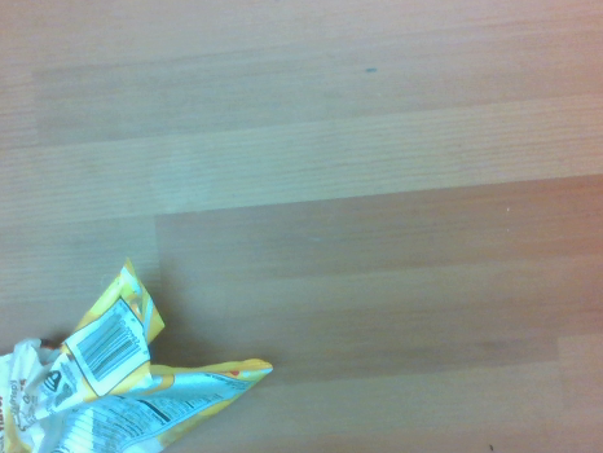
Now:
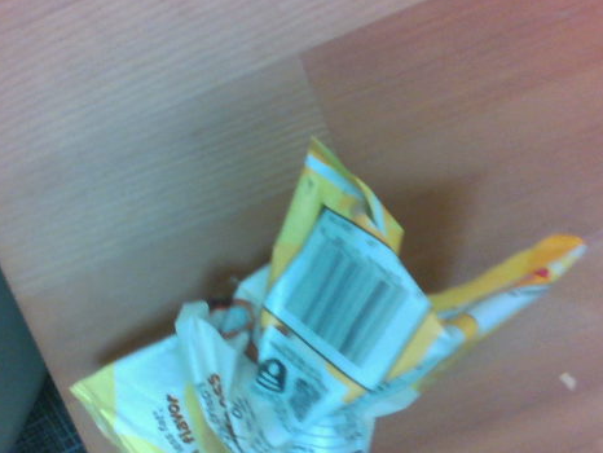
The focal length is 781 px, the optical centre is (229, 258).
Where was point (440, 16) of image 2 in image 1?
[240, 218]
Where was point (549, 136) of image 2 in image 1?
[289, 308]
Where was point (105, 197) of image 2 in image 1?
[7, 264]
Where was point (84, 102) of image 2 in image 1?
[14, 204]
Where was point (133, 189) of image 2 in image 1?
[26, 265]
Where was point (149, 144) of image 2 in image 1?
[45, 240]
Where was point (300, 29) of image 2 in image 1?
[156, 201]
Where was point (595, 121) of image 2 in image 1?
[318, 307]
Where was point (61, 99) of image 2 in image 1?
[0, 198]
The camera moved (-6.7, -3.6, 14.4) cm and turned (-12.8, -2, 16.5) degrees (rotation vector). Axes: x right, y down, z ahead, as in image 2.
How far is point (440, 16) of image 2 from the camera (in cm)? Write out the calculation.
Same point in image 1: (240, 218)
Lens distortion: small
Without the rotation = (240, 218) rotated by (12.8, 2, -16.5) degrees = (230, 35)
Disparity in x = 230 - 440 = -210 px
Pixels from centre = 230 - 229 = 1 px
Depth = (focal length * move right - pixels from centre * move ahead) / disparity = (781 * (-6.7) - 1 * 14.4) / (-210) = (-5232.7 - 14.4) / (-210) = -5247.1 / (-210) = 25.0 cm
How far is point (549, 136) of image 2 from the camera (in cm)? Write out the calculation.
Same point in image 1: (289, 308)
Lens distortion: small
Without the rotation = (289, 308) rotated by (12.8, 2, -16.5) degrees = (304, 111)
Disparity in x = 304 - 549 = -245 px
Pixels from centre = 304 - 229 = 75 px
Depth = (focal length * move right - pixels from centre * move ahead) / disparity = (781 * (-6.7) - 75 * 14.4) / (-245) = (-5232.7 - 1080) / (-245) = -6312.7 / (-245) = 25.8 cm
